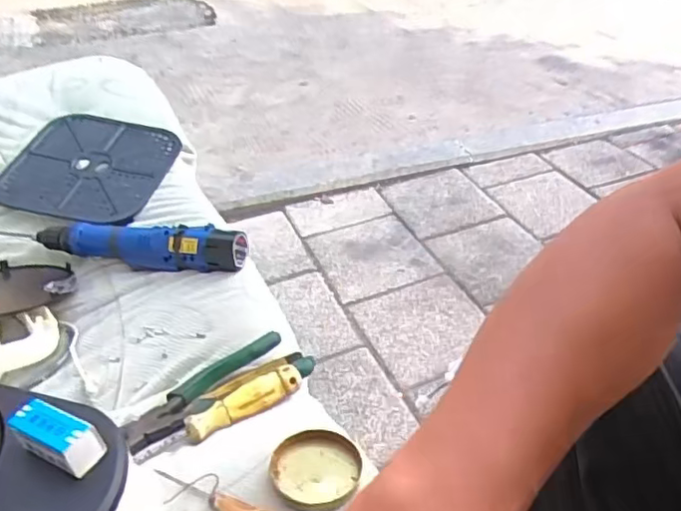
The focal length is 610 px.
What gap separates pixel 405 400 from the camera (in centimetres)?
104.0

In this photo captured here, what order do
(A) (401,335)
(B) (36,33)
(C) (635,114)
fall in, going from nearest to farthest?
(A) (401,335) < (C) (635,114) < (B) (36,33)

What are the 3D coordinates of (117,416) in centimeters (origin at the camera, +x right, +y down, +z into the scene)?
(-21.2, 15.3, 57.8)

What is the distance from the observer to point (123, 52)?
87.64 inches

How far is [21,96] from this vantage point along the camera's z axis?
37.22 inches

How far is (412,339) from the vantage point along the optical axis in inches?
45.24

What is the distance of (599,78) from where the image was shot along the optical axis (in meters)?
2.091

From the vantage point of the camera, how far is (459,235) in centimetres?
137.2

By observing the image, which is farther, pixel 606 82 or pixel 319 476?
pixel 606 82

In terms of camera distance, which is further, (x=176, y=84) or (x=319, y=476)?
(x=176, y=84)

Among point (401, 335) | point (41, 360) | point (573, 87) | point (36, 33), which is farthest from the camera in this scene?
point (36, 33)

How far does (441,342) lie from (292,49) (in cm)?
138.1

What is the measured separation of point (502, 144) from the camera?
1697mm

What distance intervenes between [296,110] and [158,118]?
868 millimetres

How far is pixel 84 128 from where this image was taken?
92.0 centimetres

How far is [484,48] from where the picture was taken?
2.494 m

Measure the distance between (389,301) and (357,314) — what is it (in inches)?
2.99

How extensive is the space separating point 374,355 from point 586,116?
1.165 m

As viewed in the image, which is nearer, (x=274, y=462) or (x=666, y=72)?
(x=274, y=462)

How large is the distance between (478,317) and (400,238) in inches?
11.19

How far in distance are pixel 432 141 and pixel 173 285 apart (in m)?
1.124

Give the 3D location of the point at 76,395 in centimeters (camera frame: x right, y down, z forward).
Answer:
(-25.6, 13.6, 59.2)

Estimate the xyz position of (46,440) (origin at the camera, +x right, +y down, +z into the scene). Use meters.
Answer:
(-0.150, 0.095, 0.312)
